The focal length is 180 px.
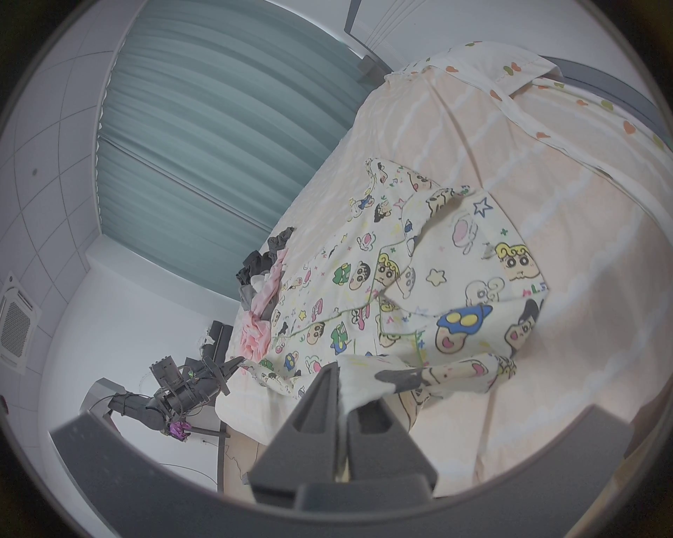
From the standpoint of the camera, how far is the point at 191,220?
5.301 ft

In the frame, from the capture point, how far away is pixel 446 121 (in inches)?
8.21

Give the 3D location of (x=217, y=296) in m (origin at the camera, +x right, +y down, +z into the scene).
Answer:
(-1.870, 0.424, 2.521)

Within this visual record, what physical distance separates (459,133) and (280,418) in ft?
2.04

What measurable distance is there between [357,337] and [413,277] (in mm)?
118

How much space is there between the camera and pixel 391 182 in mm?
290

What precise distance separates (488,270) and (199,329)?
3.08 meters

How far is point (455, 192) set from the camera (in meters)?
0.19

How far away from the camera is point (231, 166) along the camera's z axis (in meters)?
1.33

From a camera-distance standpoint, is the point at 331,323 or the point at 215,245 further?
the point at 215,245

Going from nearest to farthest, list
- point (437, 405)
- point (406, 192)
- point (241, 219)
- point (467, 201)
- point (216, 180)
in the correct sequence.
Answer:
point (437, 405), point (467, 201), point (406, 192), point (216, 180), point (241, 219)

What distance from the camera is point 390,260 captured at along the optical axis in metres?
0.26

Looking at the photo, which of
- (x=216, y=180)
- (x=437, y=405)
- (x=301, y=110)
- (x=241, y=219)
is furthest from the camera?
(x=241, y=219)

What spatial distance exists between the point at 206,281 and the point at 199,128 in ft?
6.59

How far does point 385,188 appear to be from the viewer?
296 mm

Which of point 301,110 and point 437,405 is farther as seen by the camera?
point 301,110

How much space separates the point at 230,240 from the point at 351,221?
195.0 centimetres

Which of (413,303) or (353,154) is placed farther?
(353,154)

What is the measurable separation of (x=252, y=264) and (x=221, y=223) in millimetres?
1315

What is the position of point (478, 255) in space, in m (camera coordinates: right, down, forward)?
(0.152, -0.015, 0.163)

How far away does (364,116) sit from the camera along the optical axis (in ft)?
1.72

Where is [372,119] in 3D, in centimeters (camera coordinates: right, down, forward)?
(10.8, -44.8, 44.3)

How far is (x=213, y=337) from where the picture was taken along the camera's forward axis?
7.341ft
